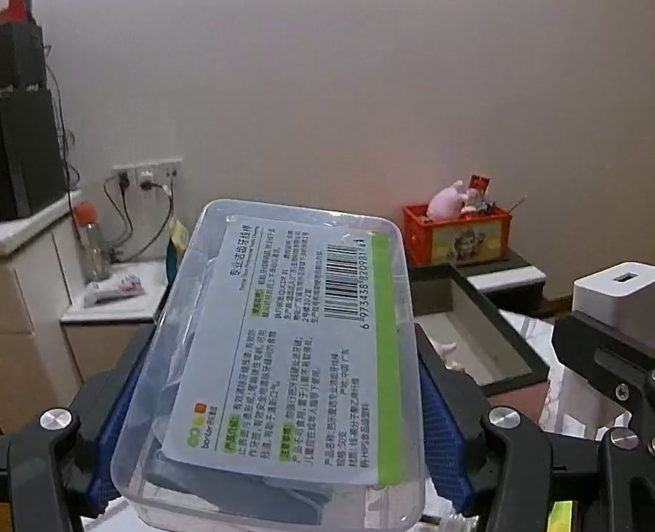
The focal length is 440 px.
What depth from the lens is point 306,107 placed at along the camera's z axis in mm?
1327

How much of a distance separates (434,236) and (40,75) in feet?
4.332

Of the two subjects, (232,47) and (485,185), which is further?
(485,185)

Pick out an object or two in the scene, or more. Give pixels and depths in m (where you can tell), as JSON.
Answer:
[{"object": "adapter", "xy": [619, 312], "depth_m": 0.117}, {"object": "clear plastic box", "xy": [286, 376]}]

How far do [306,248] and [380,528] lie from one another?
6.9cm

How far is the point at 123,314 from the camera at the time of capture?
1102 mm

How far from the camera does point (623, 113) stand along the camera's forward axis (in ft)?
4.945

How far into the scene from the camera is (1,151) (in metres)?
0.917

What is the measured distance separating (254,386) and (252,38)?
136.4 cm

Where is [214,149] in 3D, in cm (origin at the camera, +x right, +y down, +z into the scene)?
(-35.8, -37.0, 133.0)

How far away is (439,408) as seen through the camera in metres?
0.085

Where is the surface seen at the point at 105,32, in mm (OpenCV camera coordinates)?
(-698, -740, 1128)

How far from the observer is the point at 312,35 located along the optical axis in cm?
124.3

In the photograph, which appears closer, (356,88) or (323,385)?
(323,385)

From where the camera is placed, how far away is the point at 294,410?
80 millimetres

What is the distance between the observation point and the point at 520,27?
1321 millimetres

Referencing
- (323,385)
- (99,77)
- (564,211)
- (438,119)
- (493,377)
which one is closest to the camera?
(323,385)

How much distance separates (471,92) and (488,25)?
25.7cm
